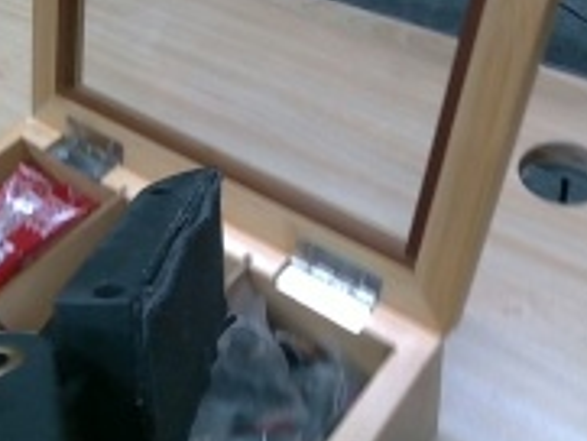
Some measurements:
lens-to-spot at (296,241) distance (cm) = 27.0
est. distance the spot at (465,338) to the spot at (79,53) (cm) = 21.9
the spot at (562,202) distance from viewpoint (cm) = 37.2
the spot at (423,261) depth value (cm) = 23.9
depth of the spot at (66,270) (cm) = 29.7
the spot at (465,338) depth from viewpoint (cm) = 32.3
the spot at (222,105) observed depth (cm) = 29.4
real distance the spot at (296,241) to the spot at (423,261) (cm) = 5.3
